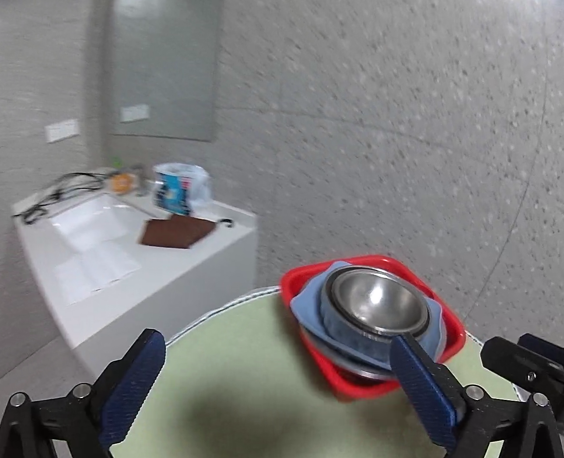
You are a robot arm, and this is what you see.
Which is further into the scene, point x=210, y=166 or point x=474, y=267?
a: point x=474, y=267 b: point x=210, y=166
b
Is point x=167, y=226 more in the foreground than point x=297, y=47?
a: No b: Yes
a
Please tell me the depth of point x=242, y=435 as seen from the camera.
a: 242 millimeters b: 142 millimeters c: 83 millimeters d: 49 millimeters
a
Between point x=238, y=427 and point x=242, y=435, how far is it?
12 millimeters
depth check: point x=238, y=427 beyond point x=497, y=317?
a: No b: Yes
a
